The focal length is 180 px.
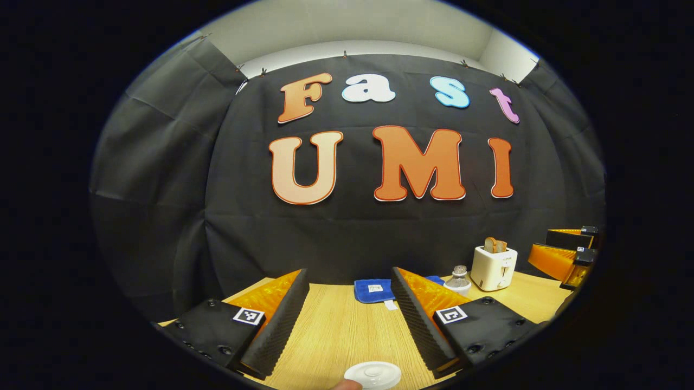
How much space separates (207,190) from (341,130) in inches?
24.22

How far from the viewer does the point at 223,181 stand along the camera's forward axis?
584 millimetres

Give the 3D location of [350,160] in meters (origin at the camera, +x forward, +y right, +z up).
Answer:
(0.573, 0.015, 0.144)

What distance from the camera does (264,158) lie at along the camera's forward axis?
622 mm

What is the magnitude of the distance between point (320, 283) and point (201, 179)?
2.231 feet

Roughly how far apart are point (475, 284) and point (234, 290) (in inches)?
38.49

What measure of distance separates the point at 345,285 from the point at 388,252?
0.22m

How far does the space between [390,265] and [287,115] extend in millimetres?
772

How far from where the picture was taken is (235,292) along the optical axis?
553mm

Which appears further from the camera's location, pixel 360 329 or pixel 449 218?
pixel 449 218

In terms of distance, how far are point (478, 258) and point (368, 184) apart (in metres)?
0.49

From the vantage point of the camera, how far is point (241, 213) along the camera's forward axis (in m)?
0.60

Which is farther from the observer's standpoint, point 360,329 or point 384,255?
point 384,255

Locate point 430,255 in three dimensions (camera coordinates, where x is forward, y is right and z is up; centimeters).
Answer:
(52.6, 29.4, -23.0)

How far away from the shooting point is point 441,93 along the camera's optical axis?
20.64 inches

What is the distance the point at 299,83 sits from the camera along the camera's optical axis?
61.8cm

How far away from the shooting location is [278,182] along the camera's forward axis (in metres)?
0.61

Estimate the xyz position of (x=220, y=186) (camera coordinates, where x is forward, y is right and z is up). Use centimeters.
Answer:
(57.8, -51.5, 5.4)

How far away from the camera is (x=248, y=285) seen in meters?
0.58

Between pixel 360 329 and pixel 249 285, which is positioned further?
pixel 249 285

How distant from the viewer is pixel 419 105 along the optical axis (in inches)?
21.12
